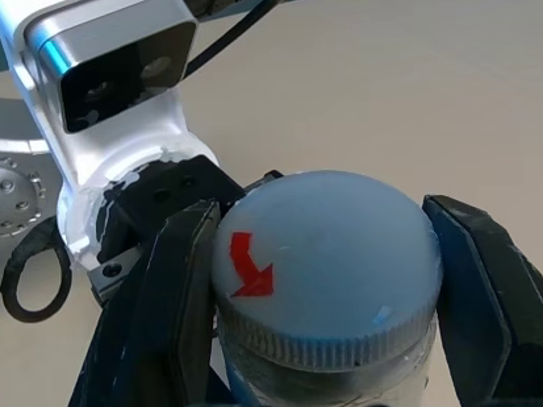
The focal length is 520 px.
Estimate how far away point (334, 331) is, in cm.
9.6
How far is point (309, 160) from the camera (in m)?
0.510
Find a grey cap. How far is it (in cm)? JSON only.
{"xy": [328, 265], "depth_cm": 10.7}
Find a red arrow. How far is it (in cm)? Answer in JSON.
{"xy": [257, 283], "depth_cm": 10.8}
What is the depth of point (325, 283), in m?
0.104
